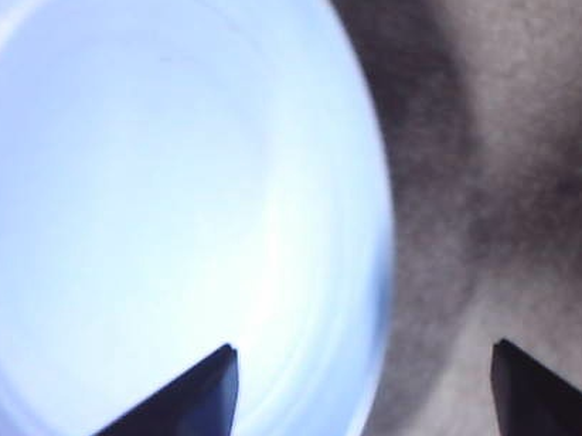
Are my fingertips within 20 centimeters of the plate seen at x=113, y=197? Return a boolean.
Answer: True
